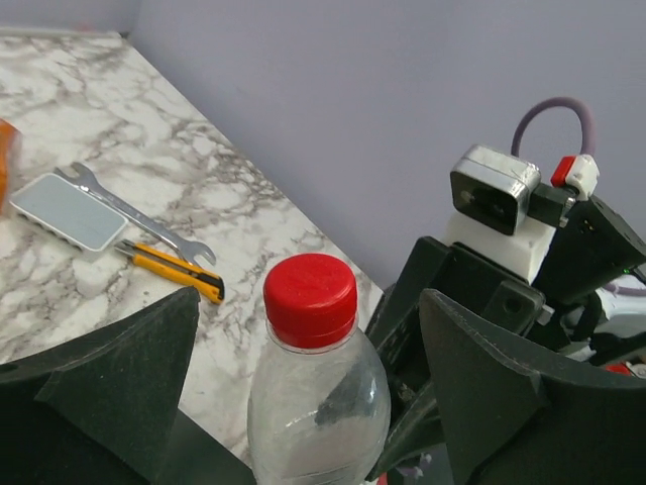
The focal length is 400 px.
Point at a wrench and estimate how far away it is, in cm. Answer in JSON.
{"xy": [187, 248], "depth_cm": 54.1}
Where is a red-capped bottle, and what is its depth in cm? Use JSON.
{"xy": [319, 401], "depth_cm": 13.9}
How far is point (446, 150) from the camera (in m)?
0.674
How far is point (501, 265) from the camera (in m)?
0.223
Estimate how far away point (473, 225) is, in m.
0.229
